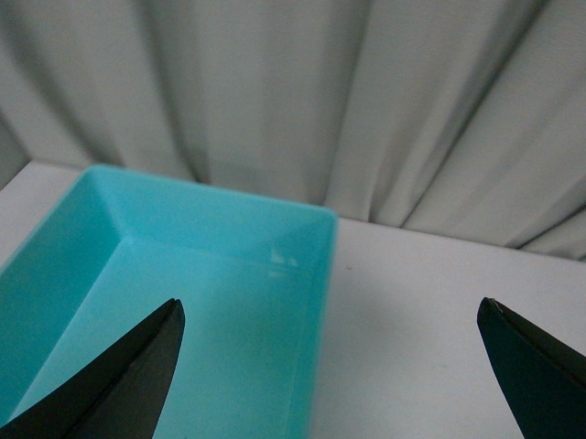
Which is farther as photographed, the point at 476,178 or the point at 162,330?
the point at 476,178

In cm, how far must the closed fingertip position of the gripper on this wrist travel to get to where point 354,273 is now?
33.1

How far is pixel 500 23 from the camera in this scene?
262 millimetres

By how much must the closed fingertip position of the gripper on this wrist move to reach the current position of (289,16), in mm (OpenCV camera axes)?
(-11, -177, 169)

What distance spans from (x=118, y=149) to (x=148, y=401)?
0.396 m

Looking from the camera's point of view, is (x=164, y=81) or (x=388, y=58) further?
(x=164, y=81)

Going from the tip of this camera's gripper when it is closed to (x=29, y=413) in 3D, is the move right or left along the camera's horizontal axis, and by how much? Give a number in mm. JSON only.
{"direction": "left", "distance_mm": 53}

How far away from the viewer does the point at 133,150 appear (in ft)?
1.334

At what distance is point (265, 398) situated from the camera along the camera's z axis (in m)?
0.322

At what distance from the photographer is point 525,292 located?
17.02 inches

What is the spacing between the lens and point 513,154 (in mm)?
329

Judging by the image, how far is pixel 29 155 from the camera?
46.6 centimetres

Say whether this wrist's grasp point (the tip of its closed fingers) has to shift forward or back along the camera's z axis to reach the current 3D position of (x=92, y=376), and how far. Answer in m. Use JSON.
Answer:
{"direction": "back", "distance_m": 0.033}

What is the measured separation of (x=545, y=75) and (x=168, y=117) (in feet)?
1.076

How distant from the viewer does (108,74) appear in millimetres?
329

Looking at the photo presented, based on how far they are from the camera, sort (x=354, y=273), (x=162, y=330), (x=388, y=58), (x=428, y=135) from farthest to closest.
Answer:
1. (x=354, y=273)
2. (x=428, y=135)
3. (x=388, y=58)
4. (x=162, y=330)

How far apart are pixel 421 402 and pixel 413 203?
208 mm

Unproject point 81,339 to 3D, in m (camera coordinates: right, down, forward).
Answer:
(-0.198, 0.108, 0.340)

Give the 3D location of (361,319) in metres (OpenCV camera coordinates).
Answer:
(0.073, 0.101, 0.389)

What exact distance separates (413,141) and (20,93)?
39.8 cm

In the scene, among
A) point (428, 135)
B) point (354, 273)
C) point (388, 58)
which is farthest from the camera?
point (354, 273)

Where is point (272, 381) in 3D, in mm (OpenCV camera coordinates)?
(-19, 143, 332)

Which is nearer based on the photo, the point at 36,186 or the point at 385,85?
the point at 385,85

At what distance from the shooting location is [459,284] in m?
0.429

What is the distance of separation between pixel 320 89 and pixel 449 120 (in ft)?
0.384

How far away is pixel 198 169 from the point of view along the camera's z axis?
43.1 centimetres

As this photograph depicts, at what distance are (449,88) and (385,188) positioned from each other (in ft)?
0.423
